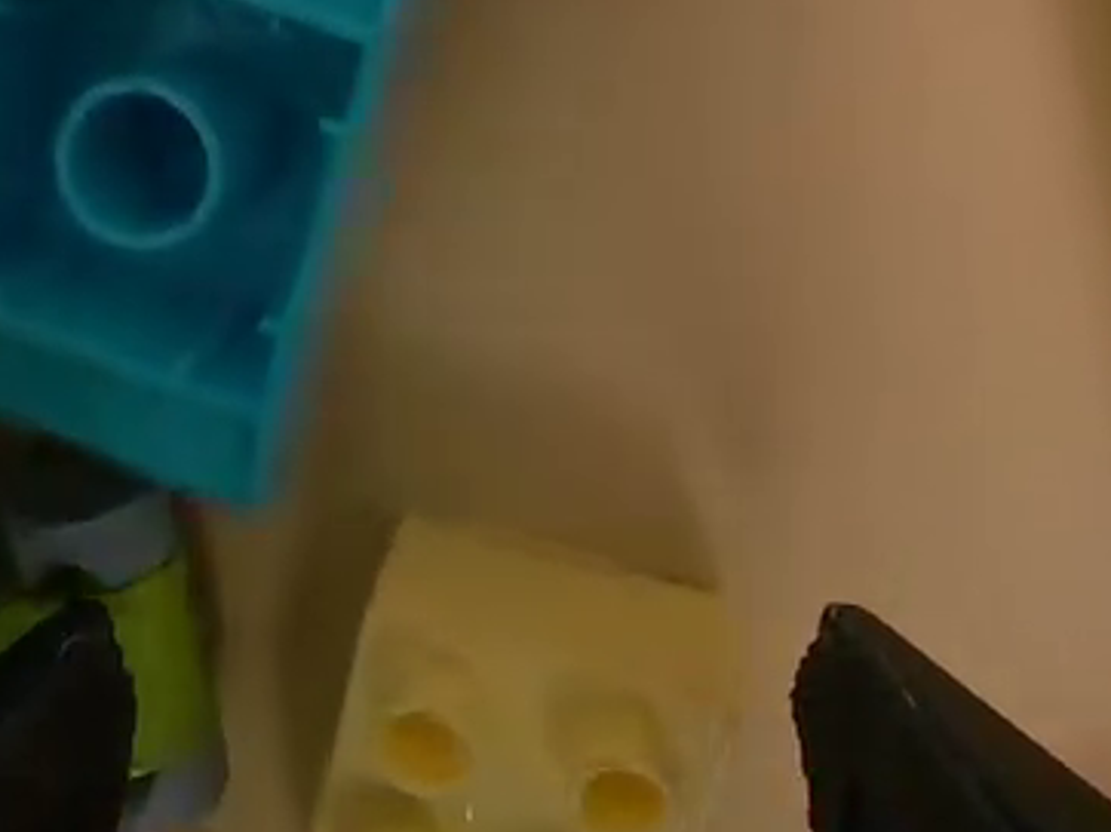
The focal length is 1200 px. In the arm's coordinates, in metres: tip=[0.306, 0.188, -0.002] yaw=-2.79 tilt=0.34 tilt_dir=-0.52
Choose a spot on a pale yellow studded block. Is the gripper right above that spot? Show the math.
Pale yellow studded block: pixel (504, 765)
Going straight down, the gripper lands at: (468, 651)
Offset right in the picture ≈ 0.003 m
Offset up in the picture ≈ -0.011 m
Picture right, in the arm's axes = (cos(yaw), sin(yaw)) = (cos(-2.79), sin(-2.79)) = (-0.939, -0.344)
Picture up, in the arm's axes = (-sin(yaw), cos(yaw)) = (0.344, -0.939)
Move = offset right × picture right + offset up × picture up = 0.003 × (-0.939, -0.344) + (-0.011) × (0.344, -0.939) = (-0.007, 0.009) m
New position = tip + move = (0.306, 0.188) + (-0.007, 0.009) = (0.299, 0.197) m
Distance to move = √((-0.007)² + 0.009²) = 0.011 m
Lined up (within 0.02 m)? 0.011 < 0.02, so yes
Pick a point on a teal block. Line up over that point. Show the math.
Teal block: pixel (167, 90)
Going straight down, the gripper lands at: (468, 651)
Offset right in the picture ≈ -0.022 m
Offset up in the picture ≈ 0.045 m
Picture right, in the arm's axes = (cos(yaw), sin(yaw)) = (cos(-2.79), sin(-2.79)) = (-0.939, -0.344)
Picture up, in the arm's axes = (-sin(yaw), cos(yaw)) = (0.344, -0.939)
Move = offset right × picture right + offset up × picture up = -0.022 × (-0.939, -0.344) + 0.045 × (0.344, -0.939) = (0.036, -0.035) m
New position = tip + move = (0.306, 0.188) + (0.036, -0.035) = (0.342, 0.153) m
Distance to move = √(0.036² + (-0.035)²) = 0.050 m
Lined up already (within 0.02 m)? 0.050 ≥ 0.02, so no
